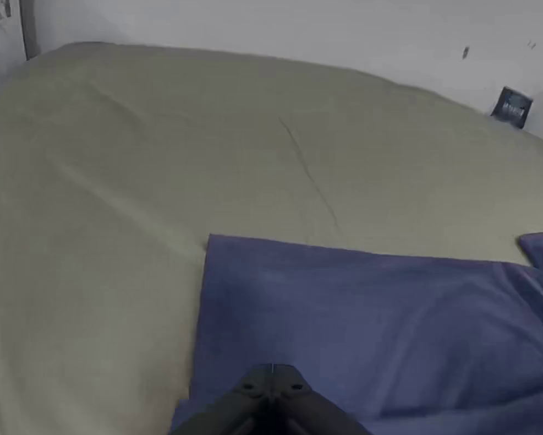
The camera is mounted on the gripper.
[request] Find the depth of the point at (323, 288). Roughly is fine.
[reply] Depth: 28 centimetres.
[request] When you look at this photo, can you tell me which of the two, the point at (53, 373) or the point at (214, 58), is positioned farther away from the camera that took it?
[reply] My answer is the point at (214, 58).
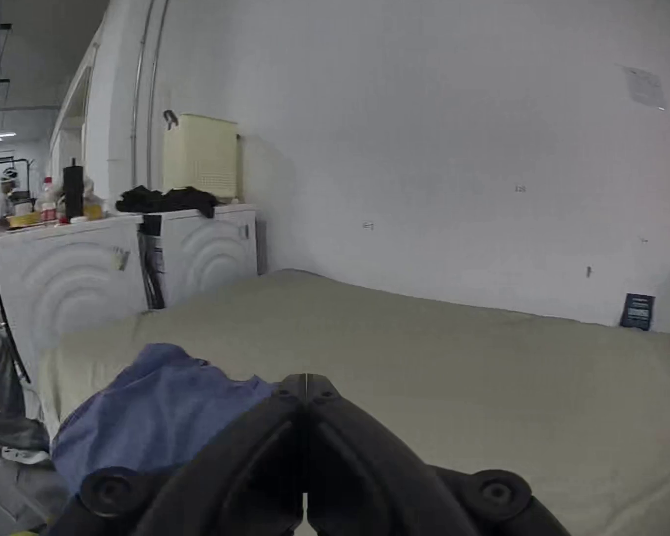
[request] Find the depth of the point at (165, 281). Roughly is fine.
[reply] Depth: 99 centimetres.
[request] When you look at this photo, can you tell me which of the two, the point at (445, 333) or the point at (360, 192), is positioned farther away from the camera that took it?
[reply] My answer is the point at (360, 192).
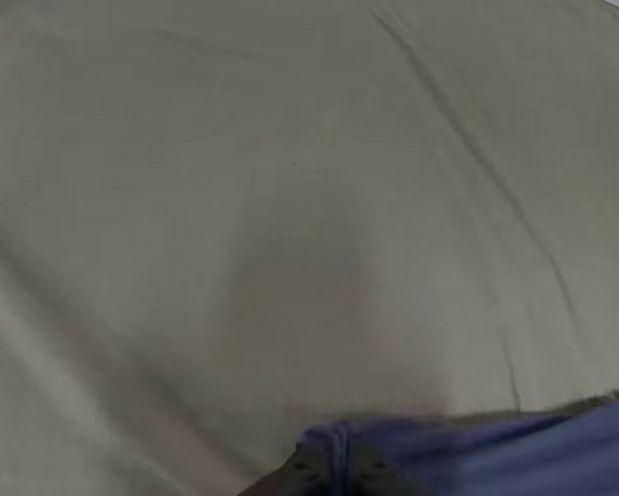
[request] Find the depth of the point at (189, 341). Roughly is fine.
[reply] Depth: 12 centimetres.
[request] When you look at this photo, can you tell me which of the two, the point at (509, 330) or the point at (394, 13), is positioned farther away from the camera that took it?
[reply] My answer is the point at (394, 13).
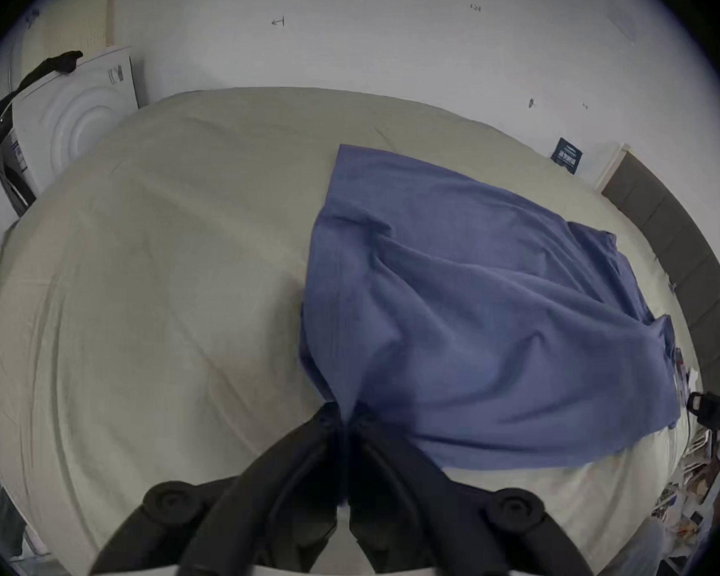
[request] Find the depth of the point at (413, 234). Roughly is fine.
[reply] Depth: 22 centimetres.
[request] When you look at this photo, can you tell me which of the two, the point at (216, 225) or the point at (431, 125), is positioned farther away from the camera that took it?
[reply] My answer is the point at (431, 125).
